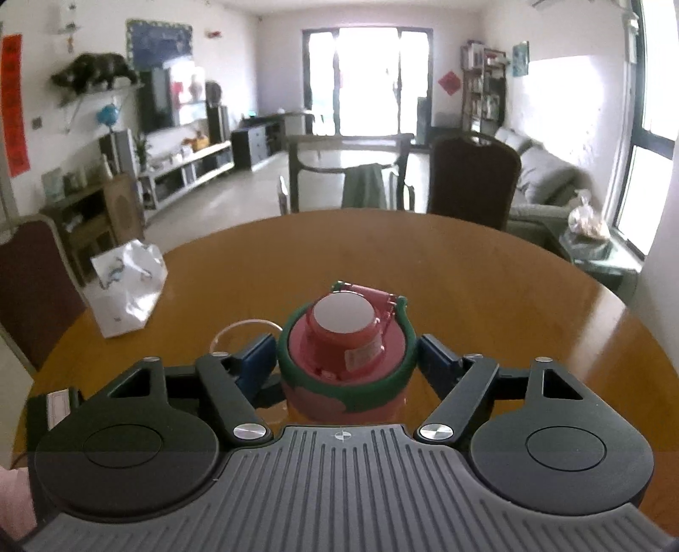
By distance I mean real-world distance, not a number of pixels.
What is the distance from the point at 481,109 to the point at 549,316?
4.388 m

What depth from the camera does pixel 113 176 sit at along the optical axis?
6.097 ft

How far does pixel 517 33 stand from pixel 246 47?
3.649m

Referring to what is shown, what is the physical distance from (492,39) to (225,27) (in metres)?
3.581

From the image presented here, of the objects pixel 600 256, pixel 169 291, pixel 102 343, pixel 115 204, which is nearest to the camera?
pixel 102 343

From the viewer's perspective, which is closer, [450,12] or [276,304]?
[276,304]

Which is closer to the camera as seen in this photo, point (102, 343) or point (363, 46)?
point (102, 343)

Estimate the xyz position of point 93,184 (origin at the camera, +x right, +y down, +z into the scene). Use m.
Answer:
(-1.872, -0.681, 1.707)

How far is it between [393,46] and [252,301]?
4.719 m

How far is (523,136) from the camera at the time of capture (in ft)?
10.535

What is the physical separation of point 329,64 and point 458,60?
189.0cm

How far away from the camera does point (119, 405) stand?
0.056 m

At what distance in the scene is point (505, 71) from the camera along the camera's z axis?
3450mm

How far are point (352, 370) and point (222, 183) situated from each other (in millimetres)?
3569

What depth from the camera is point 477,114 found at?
152.91 inches

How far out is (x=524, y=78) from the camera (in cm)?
305.1

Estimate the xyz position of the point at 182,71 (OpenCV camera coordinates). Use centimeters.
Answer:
(-164.0, -202.6, 233.7)

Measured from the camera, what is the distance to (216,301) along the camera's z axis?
0.430m

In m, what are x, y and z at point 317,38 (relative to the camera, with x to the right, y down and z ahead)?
(-0.455, -3.540, 3.739)

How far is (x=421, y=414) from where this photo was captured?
1.015 ft

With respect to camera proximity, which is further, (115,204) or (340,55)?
(340,55)

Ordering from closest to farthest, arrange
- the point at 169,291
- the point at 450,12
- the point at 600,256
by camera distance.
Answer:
the point at 169,291, the point at 600,256, the point at 450,12

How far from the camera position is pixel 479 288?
53.1 centimetres
